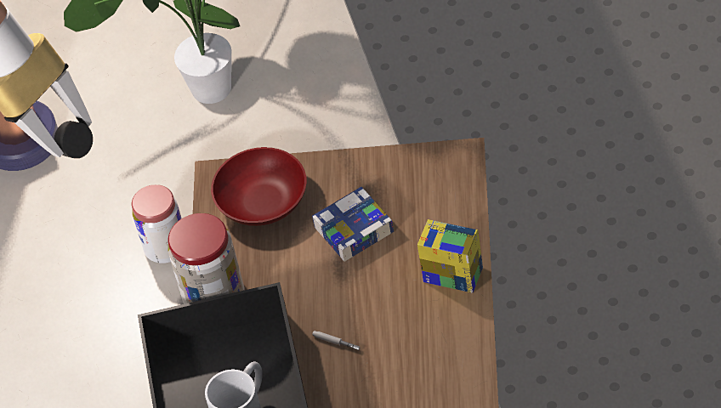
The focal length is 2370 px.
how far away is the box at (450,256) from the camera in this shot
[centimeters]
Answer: approximately 324 cm
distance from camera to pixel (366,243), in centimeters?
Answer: approximately 336 cm
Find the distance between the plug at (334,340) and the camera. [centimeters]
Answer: approximately 326 cm
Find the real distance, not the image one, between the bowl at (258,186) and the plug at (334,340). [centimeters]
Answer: approximately 31 cm
